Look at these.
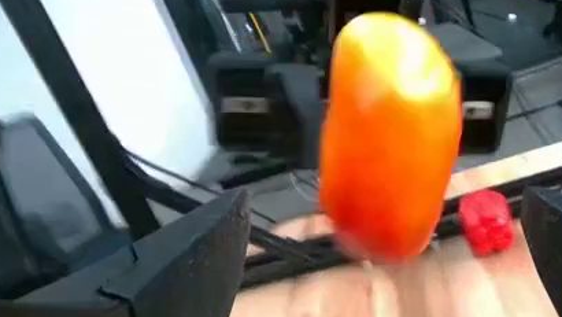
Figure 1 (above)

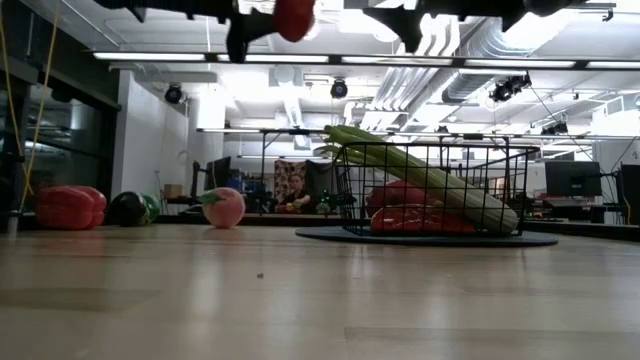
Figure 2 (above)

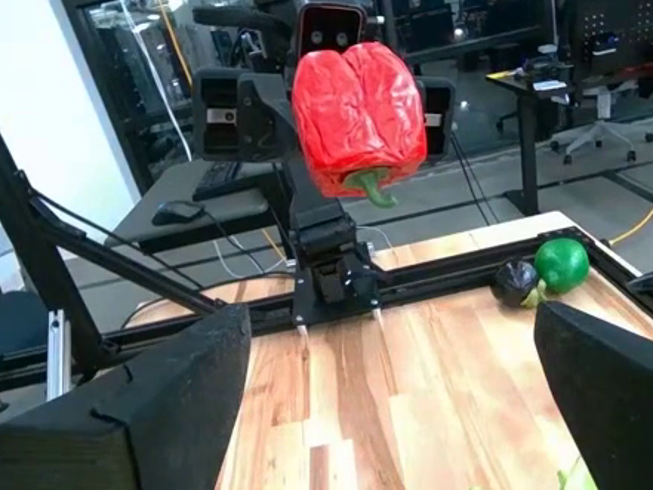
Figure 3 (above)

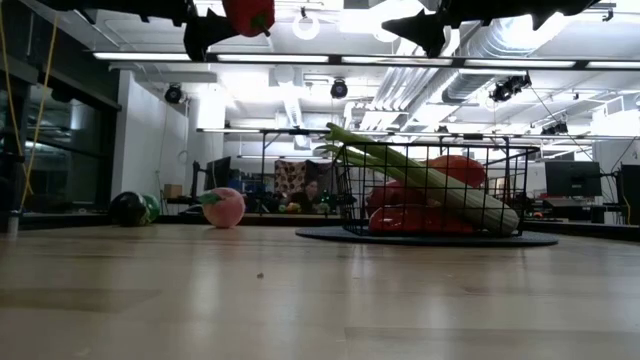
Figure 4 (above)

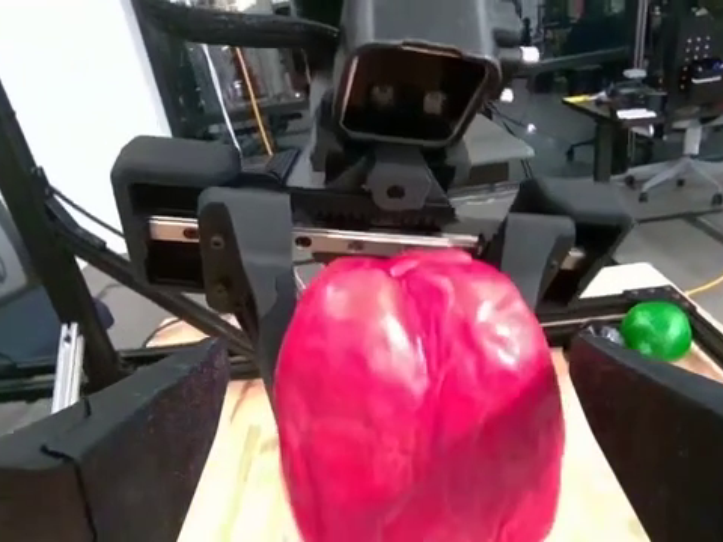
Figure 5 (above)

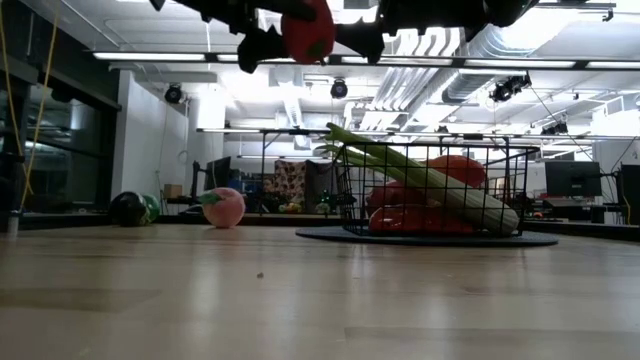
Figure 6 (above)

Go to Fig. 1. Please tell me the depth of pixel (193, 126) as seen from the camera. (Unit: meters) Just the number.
3.63
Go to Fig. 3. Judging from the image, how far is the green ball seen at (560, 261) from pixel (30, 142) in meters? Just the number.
3.07
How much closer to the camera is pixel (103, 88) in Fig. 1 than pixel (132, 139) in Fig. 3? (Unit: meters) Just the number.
0.62
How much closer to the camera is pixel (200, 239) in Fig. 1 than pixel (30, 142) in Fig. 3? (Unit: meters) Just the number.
2.76
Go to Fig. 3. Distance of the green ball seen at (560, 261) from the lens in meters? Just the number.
0.59
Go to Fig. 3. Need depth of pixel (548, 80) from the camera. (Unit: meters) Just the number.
2.22
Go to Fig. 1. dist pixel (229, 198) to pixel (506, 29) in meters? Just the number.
3.78
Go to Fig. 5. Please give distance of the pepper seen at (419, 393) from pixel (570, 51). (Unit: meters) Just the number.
3.75
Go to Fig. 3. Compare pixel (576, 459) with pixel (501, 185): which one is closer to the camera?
pixel (576, 459)
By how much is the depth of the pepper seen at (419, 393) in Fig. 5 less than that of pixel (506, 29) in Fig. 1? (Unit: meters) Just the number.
3.16
